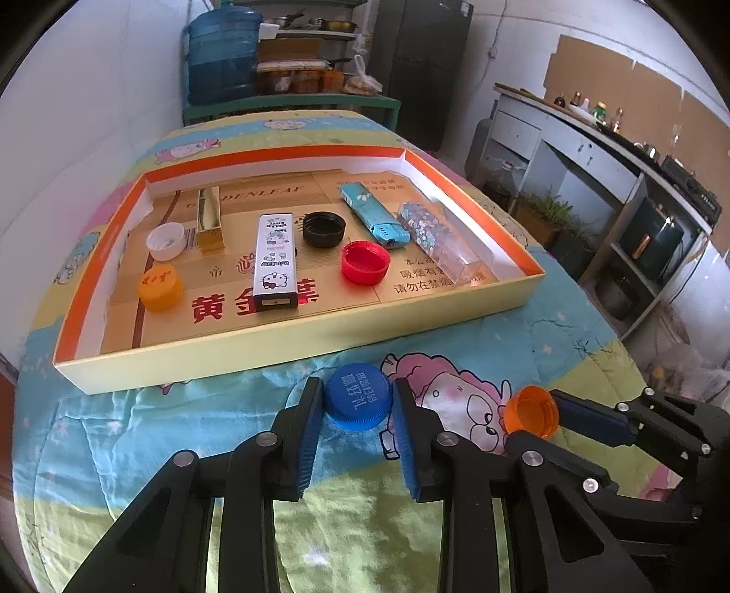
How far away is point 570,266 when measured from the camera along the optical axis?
3.164 feet

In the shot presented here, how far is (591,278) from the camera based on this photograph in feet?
3.021

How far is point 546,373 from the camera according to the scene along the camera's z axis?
0.498 ft

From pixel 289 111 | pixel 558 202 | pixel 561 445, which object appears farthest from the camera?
pixel 558 202

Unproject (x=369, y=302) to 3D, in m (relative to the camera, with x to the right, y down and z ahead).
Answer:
(0.006, -0.007, 0.168)

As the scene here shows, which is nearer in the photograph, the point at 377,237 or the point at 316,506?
the point at 316,506

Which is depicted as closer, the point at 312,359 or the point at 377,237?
the point at 312,359

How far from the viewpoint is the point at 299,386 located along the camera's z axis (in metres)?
0.129

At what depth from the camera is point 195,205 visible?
215 mm

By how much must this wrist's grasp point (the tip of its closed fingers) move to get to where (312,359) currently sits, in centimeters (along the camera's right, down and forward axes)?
(-2.3, -1.2, 0.7)

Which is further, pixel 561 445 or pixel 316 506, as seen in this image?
pixel 561 445

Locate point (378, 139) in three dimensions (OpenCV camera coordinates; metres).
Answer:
(0.032, -0.303, 0.422)

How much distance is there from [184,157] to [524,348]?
0.480 meters

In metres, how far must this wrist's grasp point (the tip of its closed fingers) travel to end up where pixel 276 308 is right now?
0.064

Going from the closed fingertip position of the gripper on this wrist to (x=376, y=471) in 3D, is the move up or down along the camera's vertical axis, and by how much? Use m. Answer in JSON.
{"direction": "down", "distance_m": 0.033}

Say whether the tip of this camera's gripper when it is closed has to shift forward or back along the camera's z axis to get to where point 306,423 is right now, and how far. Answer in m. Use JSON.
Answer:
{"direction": "back", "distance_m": 0.042}

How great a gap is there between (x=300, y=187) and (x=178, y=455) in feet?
0.824

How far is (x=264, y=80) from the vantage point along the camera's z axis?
715 millimetres

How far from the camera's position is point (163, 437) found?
9.8cm

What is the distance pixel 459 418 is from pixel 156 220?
27.4 cm

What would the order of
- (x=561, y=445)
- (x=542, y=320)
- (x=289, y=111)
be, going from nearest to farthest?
(x=561, y=445), (x=542, y=320), (x=289, y=111)

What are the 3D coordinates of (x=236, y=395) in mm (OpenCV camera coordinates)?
(-58, 38, 119)

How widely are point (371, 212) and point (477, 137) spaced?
177.8 cm

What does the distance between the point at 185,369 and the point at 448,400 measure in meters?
0.128

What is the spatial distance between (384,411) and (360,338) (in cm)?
3.9

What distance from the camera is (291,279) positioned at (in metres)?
0.153

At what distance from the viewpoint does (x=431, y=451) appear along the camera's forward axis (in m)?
0.076
